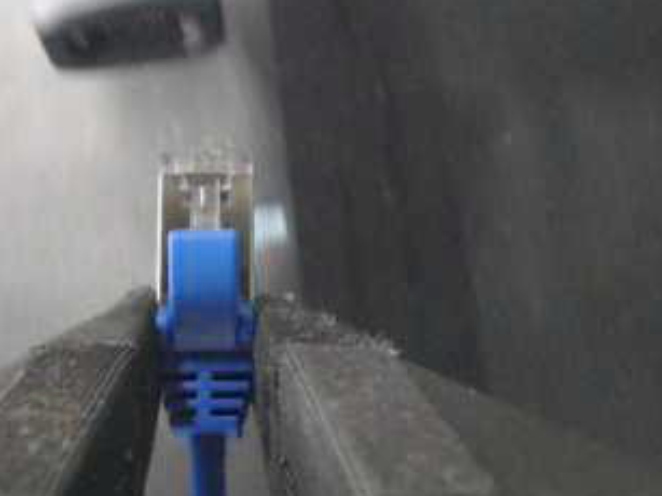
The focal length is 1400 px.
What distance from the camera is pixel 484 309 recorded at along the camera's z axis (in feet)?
0.74

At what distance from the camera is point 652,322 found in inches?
8.72

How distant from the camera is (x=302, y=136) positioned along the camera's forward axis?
0.23 metres

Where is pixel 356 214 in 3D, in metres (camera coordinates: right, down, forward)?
(0.004, -0.005, 0.231)

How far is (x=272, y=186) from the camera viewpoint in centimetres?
23.3

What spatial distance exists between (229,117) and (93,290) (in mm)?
37

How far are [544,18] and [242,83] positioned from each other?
5.1 centimetres

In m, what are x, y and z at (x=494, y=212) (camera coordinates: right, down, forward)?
(0.026, -0.006, 0.229)

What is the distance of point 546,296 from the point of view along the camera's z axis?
22.5 cm

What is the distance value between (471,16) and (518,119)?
0.02 metres

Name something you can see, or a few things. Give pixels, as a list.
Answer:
- plug [210, 212]

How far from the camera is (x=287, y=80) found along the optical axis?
0.24m

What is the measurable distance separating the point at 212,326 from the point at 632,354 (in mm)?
88

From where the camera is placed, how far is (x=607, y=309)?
0.22m

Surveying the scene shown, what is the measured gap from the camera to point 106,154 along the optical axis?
23.9cm
